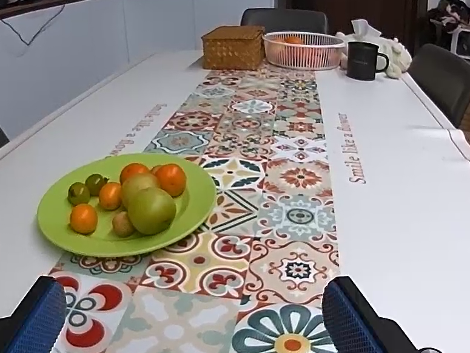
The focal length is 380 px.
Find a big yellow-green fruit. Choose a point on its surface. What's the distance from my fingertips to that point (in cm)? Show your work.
Where the fingertips would meet: at (197, 278), depth ≈ 12.9 cm
Big yellow-green fruit: at (153, 210), depth ≈ 37.3 cm
Forward = object depth - fingertip depth = 37.3 - 12.9 = 24.4 cm
Right of the fingertips ≈ -4.2 cm
Down from the fingertips ≈ -0.1 cm
Total distance = √(forward² + right² + down²) = √(24.4² + (-4.2)² + (-0.1)²) = 24.8 cm
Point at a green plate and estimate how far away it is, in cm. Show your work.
Position in the image: (196, 202)
Edge pixels: (36, 215), (216, 195)
Apparent size = √((216 - 36)² + (215 - 195)²) = 181 px
Physical size ≈ 21.6 cm
Depth = focal length × physical size / apparent size = 380 × 21.6 / 181 = 45.3 cm
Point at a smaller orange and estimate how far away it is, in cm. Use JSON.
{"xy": [82, 215], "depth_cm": 39.4}
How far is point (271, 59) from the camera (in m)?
1.059
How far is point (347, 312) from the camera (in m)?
0.092
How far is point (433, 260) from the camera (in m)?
0.332
